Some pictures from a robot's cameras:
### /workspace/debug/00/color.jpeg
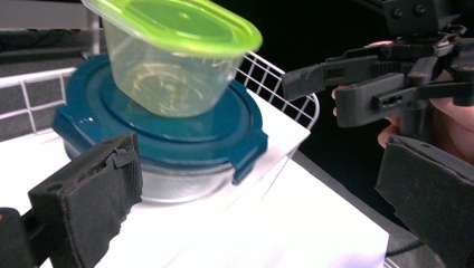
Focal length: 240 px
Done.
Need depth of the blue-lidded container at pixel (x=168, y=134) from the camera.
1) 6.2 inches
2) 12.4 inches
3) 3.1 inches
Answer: 1
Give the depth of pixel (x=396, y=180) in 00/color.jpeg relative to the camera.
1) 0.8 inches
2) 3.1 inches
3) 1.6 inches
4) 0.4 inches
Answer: 2
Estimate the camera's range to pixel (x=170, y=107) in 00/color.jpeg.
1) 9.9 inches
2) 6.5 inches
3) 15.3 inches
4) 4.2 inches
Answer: 2
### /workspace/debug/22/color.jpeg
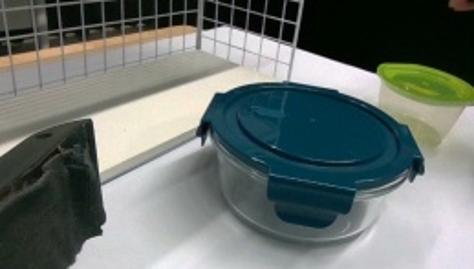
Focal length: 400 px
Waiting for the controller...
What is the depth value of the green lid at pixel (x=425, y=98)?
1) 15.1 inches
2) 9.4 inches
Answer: 1
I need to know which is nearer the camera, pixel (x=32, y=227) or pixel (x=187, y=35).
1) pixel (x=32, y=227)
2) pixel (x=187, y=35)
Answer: 1
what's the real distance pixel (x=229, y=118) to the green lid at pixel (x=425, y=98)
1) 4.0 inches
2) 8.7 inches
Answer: 2
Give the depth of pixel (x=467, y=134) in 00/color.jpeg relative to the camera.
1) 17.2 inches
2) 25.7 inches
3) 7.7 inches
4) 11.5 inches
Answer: 3
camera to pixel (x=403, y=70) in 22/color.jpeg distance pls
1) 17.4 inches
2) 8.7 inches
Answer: 1
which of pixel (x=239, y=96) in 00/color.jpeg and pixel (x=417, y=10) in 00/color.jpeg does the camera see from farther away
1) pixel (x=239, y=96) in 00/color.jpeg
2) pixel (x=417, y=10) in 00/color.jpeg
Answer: 1
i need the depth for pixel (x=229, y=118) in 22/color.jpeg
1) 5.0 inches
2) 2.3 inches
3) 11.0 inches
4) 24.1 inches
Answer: 3
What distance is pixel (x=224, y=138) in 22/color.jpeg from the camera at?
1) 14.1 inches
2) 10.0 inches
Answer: 2
